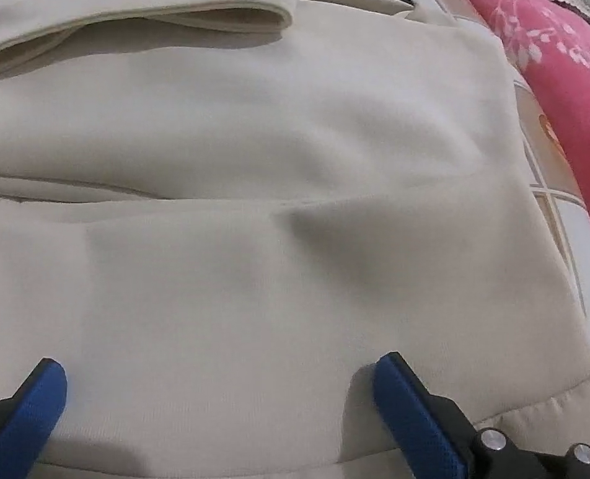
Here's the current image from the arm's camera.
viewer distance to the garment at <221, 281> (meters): 0.120
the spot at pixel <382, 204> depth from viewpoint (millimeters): 130
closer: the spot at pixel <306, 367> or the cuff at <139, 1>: spot at pixel <306, 367>
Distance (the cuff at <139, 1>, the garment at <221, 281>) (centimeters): 16.0
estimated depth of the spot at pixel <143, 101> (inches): 5.8
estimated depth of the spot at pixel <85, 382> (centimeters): 10.0
